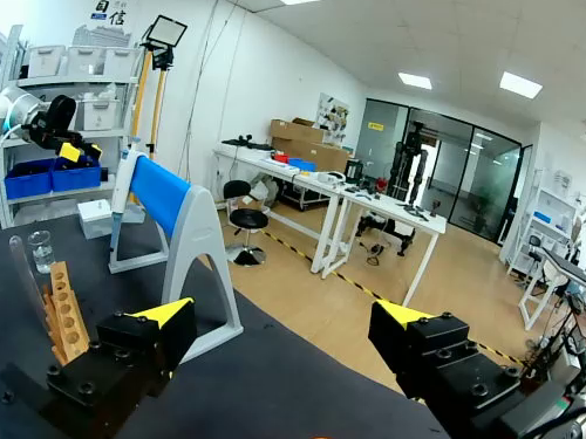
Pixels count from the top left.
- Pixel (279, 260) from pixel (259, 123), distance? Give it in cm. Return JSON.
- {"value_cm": 202}
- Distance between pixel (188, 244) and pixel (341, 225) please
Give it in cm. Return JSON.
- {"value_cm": 167}
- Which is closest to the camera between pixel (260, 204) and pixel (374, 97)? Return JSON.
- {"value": "pixel (260, 204)"}
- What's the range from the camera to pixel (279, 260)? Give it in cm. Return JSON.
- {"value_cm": 218}
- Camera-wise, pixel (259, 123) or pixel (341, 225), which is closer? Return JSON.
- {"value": "pixel (341, 225)"}
